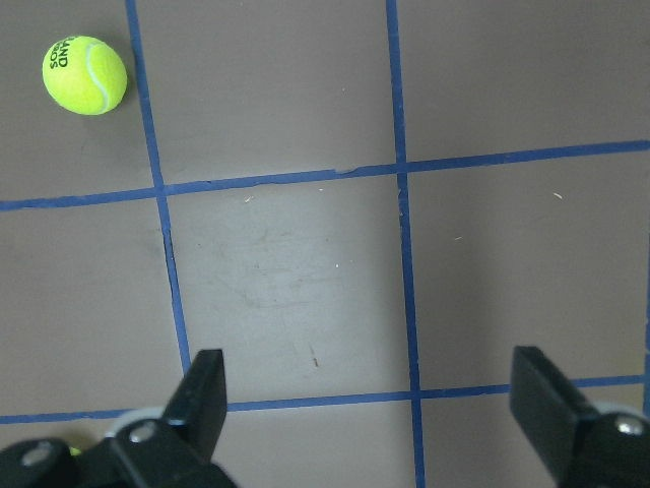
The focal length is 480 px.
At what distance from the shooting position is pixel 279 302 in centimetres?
48.7

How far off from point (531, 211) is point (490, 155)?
6.9 centimetres

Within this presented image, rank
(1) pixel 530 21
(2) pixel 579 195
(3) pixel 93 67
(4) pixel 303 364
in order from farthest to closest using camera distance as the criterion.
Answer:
(4) pixel 303 364 > (2) pixel 579 195 > (1) pixel 530 21 > (3) pixel 93 67

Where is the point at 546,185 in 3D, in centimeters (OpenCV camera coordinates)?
(20.4, -5.4, 45.4)

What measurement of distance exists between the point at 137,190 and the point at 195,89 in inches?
4.51

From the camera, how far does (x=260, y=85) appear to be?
17.60 inches

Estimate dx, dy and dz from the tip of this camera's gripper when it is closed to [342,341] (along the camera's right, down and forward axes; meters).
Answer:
(-0.002, 0.064, 0.333)

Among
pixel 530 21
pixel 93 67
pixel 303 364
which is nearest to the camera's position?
pixel 93 67

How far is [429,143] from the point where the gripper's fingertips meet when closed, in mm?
330

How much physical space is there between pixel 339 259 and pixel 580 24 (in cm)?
30.7

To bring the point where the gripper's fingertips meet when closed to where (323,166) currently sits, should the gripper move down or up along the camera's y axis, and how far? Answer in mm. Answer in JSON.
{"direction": "up", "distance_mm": 112}

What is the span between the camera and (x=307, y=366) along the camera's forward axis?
1.637 ft

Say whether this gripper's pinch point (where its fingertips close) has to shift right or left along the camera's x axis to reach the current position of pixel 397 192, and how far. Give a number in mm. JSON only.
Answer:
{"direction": "right", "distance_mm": 51}

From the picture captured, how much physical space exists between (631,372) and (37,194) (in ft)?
2.068

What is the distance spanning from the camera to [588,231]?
0.461 m

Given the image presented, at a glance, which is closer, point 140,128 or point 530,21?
point 530,21

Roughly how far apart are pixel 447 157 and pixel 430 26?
0.388 feet

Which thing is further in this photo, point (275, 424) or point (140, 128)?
point (275, 424)

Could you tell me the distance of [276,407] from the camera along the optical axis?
1.673 ft

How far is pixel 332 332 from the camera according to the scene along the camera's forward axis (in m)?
0.491

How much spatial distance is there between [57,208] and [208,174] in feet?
0.525

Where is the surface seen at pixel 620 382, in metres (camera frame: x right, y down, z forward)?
(0.296, 0.145, 0.489)

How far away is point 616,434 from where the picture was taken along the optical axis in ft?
0.314

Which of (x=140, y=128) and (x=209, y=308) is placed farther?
(x=209, y=308)

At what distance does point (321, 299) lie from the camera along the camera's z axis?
48.4 centimetres

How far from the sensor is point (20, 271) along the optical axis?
492mm

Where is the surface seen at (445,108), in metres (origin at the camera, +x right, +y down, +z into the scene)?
(0.105, -0.125, 0.444)
